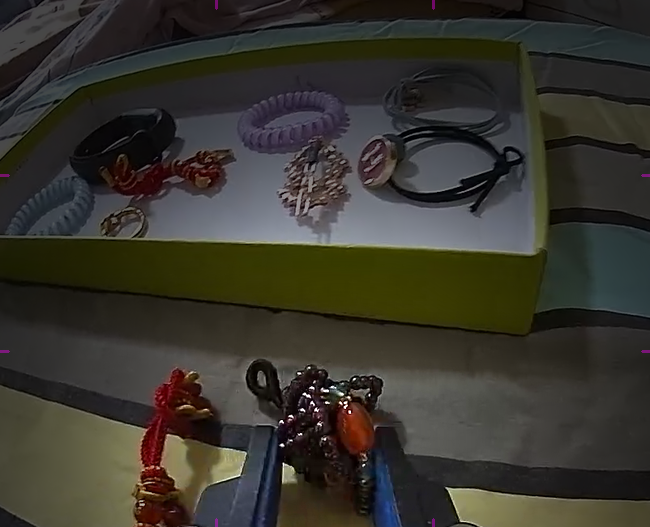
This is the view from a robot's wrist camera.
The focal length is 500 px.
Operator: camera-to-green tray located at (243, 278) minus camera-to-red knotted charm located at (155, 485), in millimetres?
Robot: The green tray located at (243, 278) sits 41 mm further back.
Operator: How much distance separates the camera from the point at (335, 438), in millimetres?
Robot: Estimated at 112 mm.
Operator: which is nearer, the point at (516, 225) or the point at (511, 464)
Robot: The point at (511, 464) sits closer.
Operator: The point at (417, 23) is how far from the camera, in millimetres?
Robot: Estimated at 323 mm.
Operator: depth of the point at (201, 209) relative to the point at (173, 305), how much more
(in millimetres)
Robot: Roughly 36 mm farther from the camera.
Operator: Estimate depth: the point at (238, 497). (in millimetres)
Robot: Roughly 87 mm.
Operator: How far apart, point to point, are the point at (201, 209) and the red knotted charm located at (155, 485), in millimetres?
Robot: My estimate is 128 mm.
